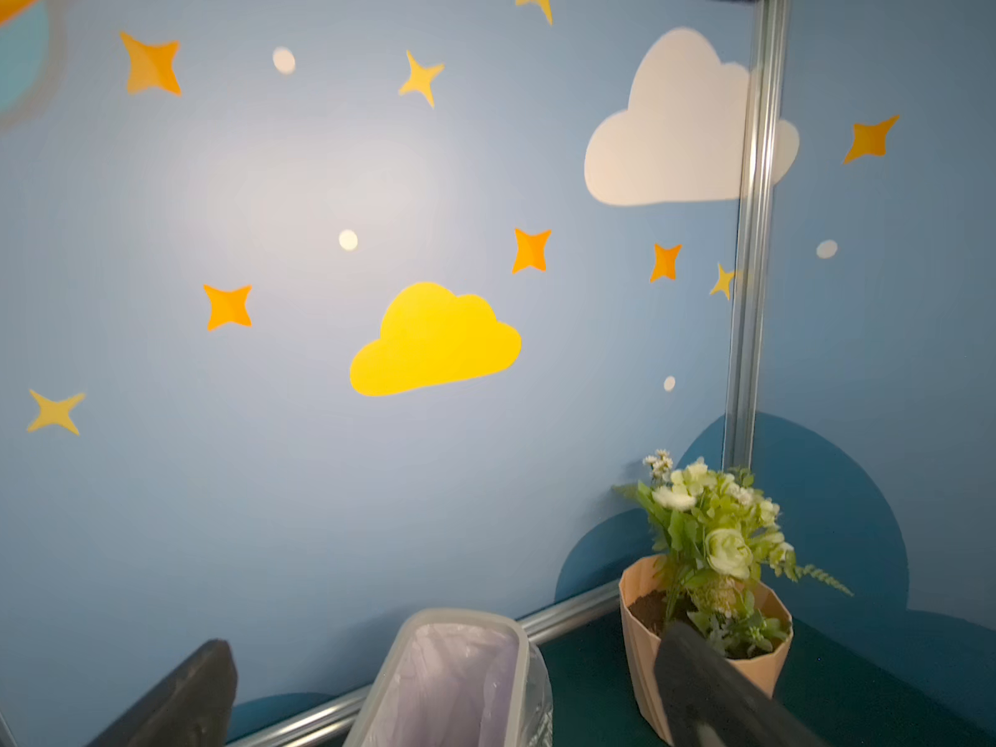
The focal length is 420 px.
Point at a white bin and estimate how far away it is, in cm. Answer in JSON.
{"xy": [460, 691], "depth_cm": 46.0}
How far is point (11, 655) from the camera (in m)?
0.450
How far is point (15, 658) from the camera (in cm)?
45.1
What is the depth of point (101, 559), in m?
0.461
